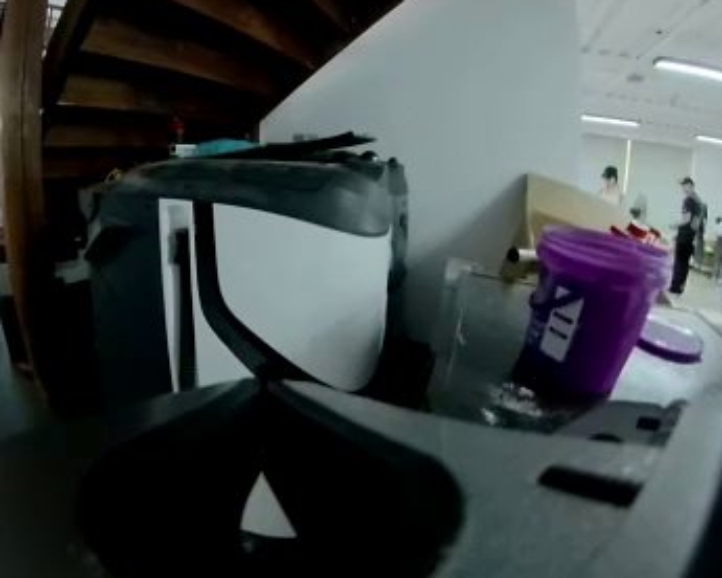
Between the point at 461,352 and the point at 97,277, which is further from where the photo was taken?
the point at 97,277

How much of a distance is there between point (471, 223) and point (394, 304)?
0.565 m

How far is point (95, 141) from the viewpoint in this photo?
38.04 inches

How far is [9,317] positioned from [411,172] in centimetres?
212.1

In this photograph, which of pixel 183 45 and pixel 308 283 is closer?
pixel 308 283

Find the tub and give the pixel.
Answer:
[582, 319]

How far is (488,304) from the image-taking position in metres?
0.604

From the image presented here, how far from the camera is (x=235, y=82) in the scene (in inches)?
47.14

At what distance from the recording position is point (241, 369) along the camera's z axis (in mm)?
513

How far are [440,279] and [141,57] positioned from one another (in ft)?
5.561

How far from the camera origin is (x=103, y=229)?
440 mm

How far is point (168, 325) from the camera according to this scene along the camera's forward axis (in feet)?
1.652

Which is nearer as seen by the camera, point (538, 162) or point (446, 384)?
point (446, 384)

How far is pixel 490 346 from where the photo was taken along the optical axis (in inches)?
17.95

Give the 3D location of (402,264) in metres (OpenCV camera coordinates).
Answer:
(0.188, -0.105, 1.453)

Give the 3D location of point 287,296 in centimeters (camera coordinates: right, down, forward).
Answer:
(-11.3, 1.3, 49.0)

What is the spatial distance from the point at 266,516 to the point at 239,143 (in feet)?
2.868

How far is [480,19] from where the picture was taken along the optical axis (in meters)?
1.188
